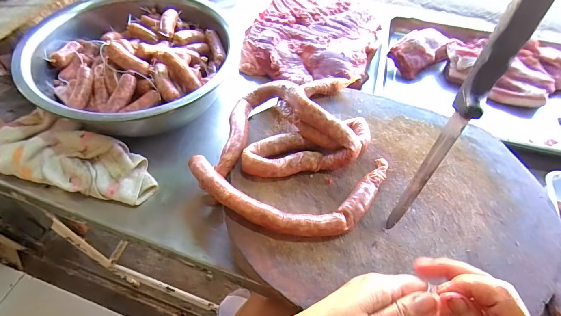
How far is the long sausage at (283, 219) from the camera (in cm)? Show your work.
Edge pixels: (192, 173), (386, 178)
True span ≈ 26.3 cm
Span in pixels = √((386 − 192)² + (178 − 173)²) = 194 px
Focal length ≈ 310 px
Depth = focal length × true span / span in pixels = 310 × 26.3 / 194 = 42.0 cm
